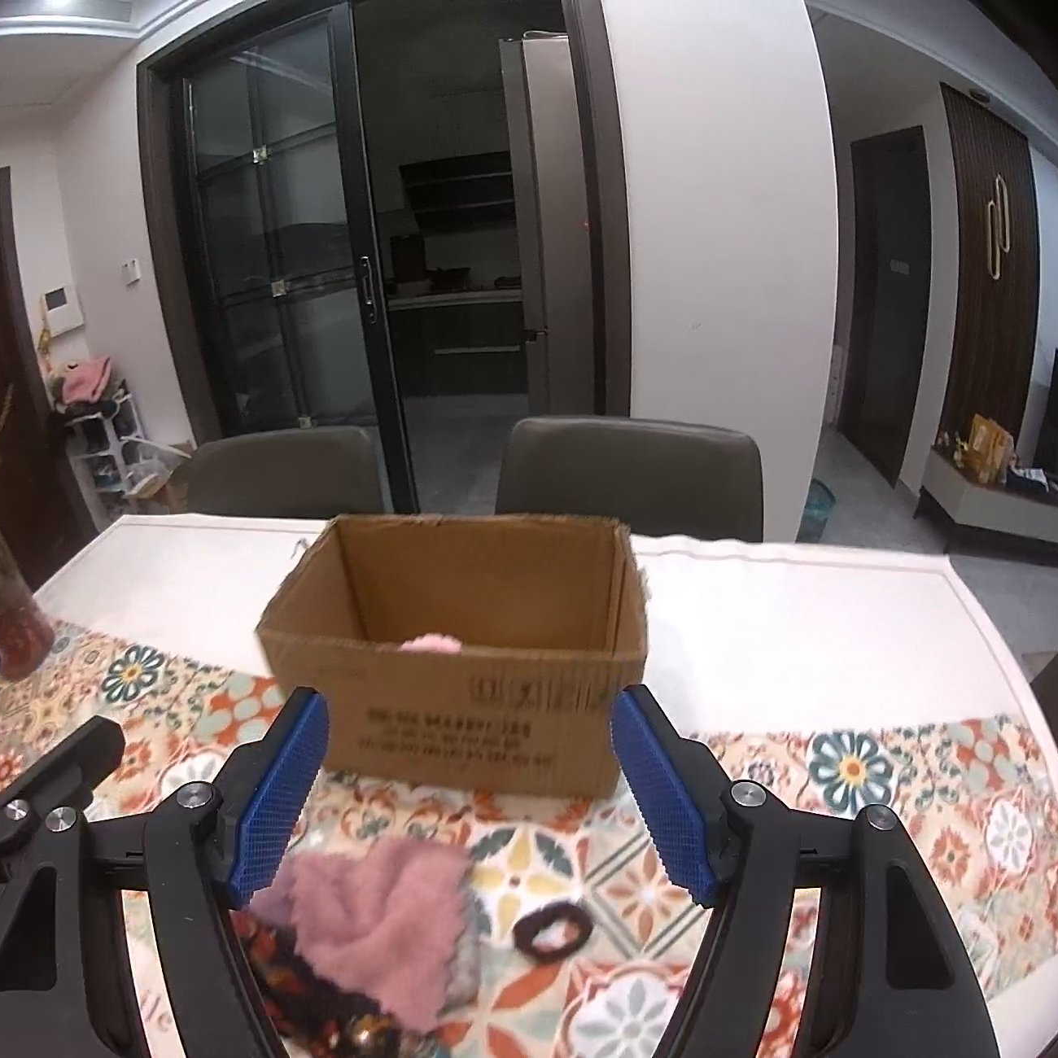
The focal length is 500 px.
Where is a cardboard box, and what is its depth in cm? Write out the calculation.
Location: (540, 601)
Opposite edges: (446, 785), (456, 518)
Size in pixels = √((456 - 446)² + (785 - 518)²) = 267 px
Actual size ≈ 20.0 cm
Depth = focal length · actual size / size in pixels = 500 · 20.0 / 267 = 37.5 cm
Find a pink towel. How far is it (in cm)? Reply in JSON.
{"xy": [378, 924], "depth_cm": 23.9}
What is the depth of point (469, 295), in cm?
292.0
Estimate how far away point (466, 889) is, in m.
0.256
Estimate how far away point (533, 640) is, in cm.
43.4
